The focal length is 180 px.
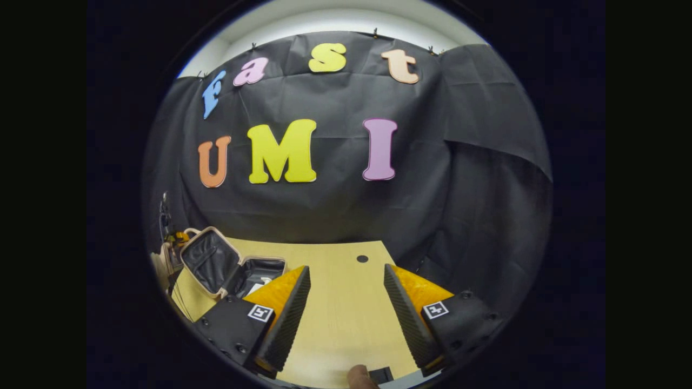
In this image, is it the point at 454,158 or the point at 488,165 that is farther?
the point at 454,158

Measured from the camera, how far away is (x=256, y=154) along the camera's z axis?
706mm

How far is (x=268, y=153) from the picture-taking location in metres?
0.707

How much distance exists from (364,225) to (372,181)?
0.837ft

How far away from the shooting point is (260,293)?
0.091m

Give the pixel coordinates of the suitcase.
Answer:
(217, 265)

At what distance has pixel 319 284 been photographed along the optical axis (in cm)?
57.3

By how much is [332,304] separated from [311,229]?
445 millimetres

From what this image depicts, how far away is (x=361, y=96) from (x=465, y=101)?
0.562 metres

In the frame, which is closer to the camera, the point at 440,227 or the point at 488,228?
the point at 488,228

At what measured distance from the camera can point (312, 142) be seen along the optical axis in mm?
701

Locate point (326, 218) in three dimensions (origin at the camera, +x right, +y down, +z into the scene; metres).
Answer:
(-0.101, 0.110, 0.815)

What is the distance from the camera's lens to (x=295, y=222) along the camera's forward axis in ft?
2.672

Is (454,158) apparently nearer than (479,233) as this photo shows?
No

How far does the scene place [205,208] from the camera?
79.0 centimetres

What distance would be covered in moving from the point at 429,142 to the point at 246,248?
115.6 cm

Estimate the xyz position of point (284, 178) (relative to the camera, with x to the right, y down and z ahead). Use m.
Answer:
(-0.292, -0.105, 0.745)

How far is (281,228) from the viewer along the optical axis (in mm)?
823
